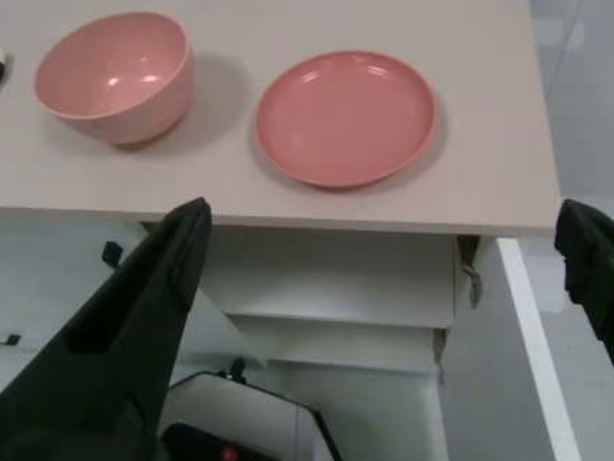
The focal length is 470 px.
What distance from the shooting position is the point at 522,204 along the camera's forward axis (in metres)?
0.37

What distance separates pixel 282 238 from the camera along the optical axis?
81.6 centimetres

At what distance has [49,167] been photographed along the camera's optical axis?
19.29 inches

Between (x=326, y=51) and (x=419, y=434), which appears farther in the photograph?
(x=419, y=434)

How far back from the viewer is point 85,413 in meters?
0.07

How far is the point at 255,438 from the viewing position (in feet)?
2.80

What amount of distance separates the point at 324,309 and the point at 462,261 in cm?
29.5

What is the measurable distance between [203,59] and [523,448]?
1.667 ft

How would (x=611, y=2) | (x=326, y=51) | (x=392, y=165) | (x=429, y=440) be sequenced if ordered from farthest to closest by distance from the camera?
(x=429, y=440), (x=611, y=2), (x=326, y=51), (x=392, y=165)

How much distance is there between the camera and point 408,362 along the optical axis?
934 mm

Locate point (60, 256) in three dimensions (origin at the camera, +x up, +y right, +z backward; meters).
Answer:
(-0.034, -0.309, -0.610)

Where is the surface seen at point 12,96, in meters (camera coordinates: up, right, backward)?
(0.155, -0.338, -0.560)

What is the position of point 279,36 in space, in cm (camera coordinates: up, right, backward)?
(22.0, -3.1, -52.6)

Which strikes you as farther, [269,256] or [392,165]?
[269,256]

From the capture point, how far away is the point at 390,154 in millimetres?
416

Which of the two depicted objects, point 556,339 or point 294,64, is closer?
point 294,64

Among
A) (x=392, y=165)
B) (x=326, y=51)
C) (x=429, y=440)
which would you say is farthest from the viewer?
(x=429, y=440)

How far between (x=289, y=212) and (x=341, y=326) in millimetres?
634

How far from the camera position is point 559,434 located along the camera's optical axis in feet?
1.02

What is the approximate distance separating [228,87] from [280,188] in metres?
0.15

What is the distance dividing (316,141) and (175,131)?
14.8cm

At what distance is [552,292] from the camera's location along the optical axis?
100.9 cm

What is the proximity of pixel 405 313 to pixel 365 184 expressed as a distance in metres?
0.37
